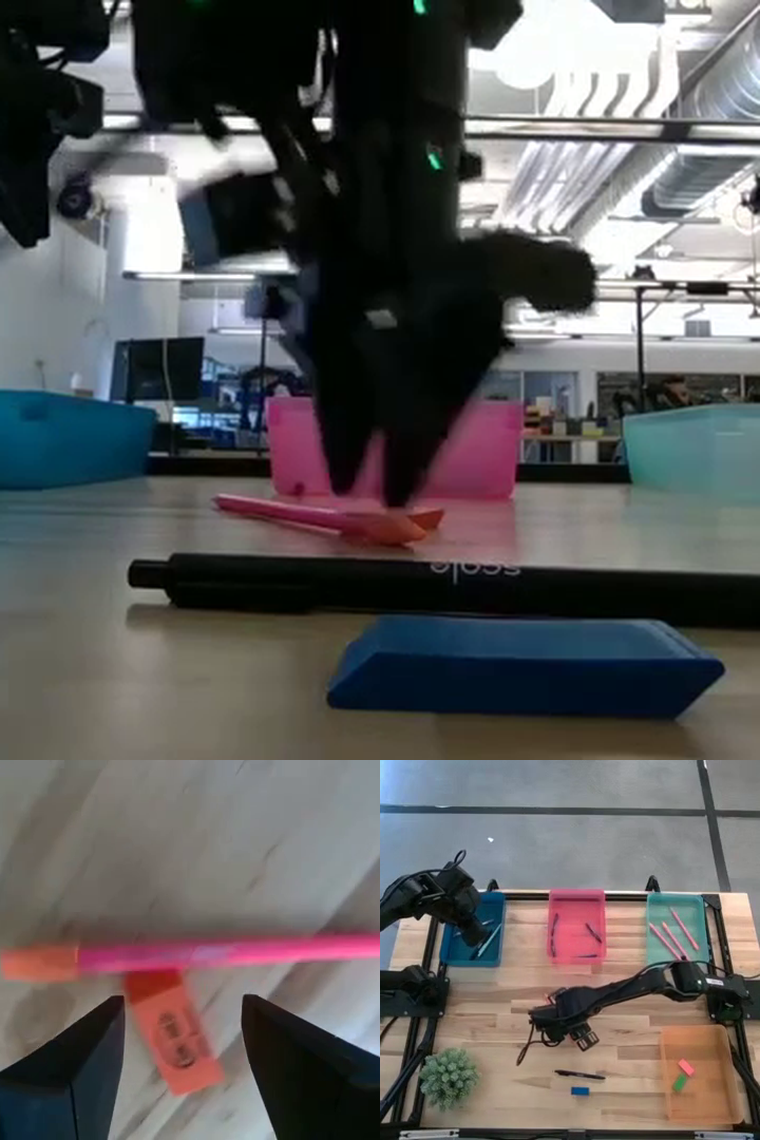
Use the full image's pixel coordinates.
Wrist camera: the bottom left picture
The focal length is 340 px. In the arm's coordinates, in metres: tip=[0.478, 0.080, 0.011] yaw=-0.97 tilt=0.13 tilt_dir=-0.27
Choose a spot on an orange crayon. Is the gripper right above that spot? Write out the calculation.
Orange crayon: pixel (171, 1030)
Spot straight below the gripper: (182, 996)
Gap right in the image ≈ -0.003 m
Gap up in the image ≈ -0.014 m
Image right, in the arm's axes = (cos(yaw), sin(yaw)) = (cos(-0.97), sin(-0.97)) = (0.565, -0.825)
Image up, in the arm's axes = (-sin(yaw), cos(yaw)) = (0.825, 0.565)
Move = gap right × image right + gap up × image up = -0.003 × (0.565, -0.825) + (-0.014) × (0.825, 0.565) = (-0.013, -0.005) m
Target = tip + move = (0.478, 0.080) + (-0.013, -0.005) = (0.465, 0.075) m
Length of the move = √((-0.013)² + (-0.005)²) = 0.014 m
Lined up (within 0.02 m)? 0.014 < 0.02, so yes
